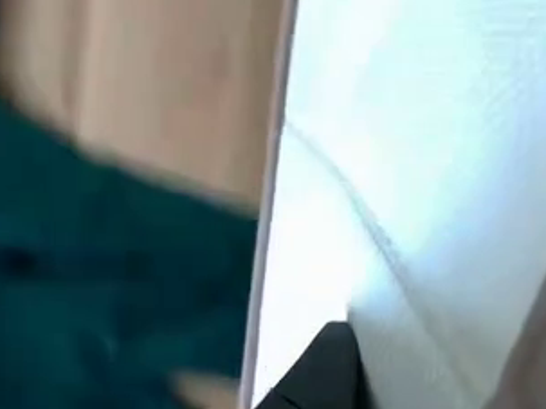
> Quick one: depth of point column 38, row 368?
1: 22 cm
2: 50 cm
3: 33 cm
3
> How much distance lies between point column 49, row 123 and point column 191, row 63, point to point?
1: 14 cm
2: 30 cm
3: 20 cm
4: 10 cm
4
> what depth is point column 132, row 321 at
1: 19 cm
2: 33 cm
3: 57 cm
2
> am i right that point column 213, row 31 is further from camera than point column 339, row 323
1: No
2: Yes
2
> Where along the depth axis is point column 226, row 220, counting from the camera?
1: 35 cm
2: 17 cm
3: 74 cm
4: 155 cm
1
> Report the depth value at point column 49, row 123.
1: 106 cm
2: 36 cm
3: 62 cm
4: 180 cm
2
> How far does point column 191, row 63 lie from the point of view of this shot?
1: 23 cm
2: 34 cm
2
